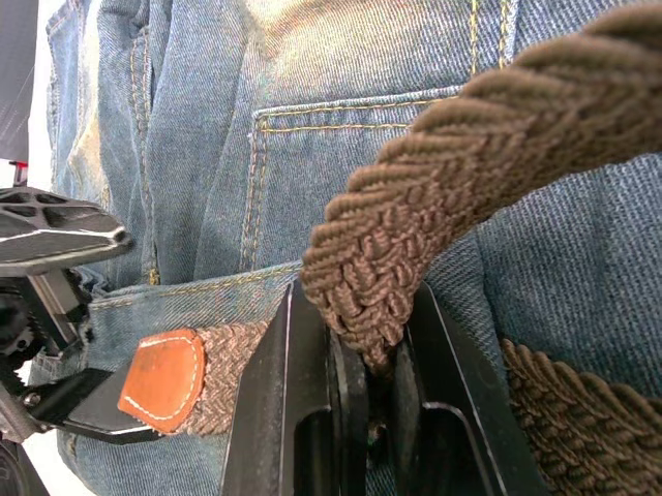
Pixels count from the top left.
Estimate how far from the lens the surface at column 358, row 482 is. Roughly is fine. -> approximately 6 cm
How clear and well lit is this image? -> The scene is brightly lit and mostly sharp, though the part of the strap at the upper right is a little blurry.
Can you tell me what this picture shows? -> A gripper's dark jaws are closed around a brown braided belt with an orange-brown leather piece, lying over blue denim clothing with yellowish stitching.
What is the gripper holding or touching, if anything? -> A brown braided belt
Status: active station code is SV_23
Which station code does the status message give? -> The status message gives the station code SV_23.
does the braided belt at column 433, row 207 sit further than 3.9 cm away from the lens
Yes or no? -> yes
